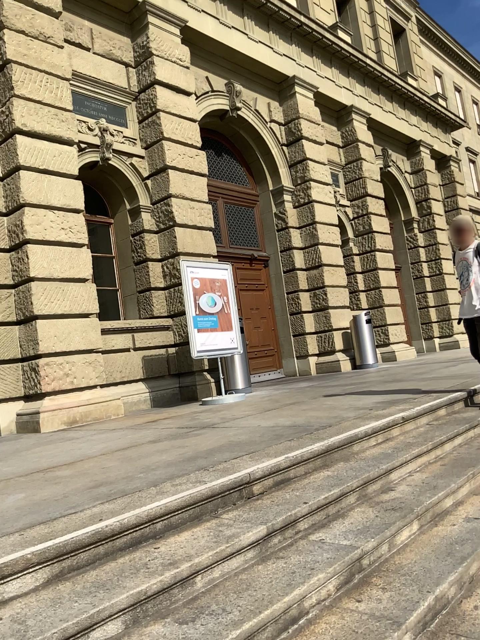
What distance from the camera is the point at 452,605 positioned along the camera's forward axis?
215 centimetres

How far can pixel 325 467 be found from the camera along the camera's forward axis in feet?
10.5

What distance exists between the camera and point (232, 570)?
7.08 feet

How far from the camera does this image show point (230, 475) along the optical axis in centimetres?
283

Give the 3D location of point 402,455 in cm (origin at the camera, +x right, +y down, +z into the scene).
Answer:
(107, 93, 348)

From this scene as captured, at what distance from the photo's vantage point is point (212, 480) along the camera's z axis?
8.90 ft

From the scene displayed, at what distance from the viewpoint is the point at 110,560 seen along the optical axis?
2082mm

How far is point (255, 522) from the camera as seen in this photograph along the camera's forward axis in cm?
243

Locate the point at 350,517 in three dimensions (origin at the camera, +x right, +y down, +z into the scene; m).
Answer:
(0.56, 1.03, 2.67)

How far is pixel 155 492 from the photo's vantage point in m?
2.50

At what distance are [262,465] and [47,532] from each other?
1373 millimetres

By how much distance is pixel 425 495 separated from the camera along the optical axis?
9.64ft

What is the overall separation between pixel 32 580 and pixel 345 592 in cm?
121

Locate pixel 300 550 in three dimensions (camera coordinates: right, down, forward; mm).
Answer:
(269, 1041, 2342)
